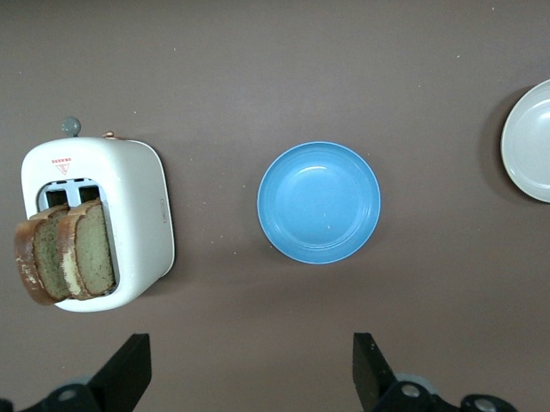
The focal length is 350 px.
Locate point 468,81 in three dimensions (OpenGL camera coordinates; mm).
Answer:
(312, 201, -552)

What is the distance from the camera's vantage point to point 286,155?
0.55 m

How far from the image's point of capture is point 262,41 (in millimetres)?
549

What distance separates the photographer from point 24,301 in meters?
0.60

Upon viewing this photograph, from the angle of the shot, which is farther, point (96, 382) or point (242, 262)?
point (242, 262)

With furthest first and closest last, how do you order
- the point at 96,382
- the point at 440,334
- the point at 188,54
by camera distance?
the point at 440,334 > the point at 188,54 > the point at 96,382

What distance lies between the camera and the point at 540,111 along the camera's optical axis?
54.5 cm

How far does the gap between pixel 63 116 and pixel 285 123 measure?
36.8cm

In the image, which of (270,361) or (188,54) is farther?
(270,361)

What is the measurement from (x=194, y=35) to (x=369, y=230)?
0.42 metres

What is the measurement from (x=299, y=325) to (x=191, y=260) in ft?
0.73

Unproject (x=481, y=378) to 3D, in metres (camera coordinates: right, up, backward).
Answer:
(0.372, -0.312, -0.612)

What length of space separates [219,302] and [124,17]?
0.49m

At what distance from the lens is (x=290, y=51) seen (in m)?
0.55

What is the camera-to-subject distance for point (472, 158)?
56.7 centimetres

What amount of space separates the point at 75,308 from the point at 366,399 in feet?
1.42

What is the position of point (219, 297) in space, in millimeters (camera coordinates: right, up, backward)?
(-96, -160, -600)

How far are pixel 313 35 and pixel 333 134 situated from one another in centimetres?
15.8

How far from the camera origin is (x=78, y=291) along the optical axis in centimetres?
36.9

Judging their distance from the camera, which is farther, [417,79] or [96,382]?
[417,79]

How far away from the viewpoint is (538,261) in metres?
0.58

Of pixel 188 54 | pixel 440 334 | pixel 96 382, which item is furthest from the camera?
pixel 440 334

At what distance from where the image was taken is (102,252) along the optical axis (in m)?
0.41
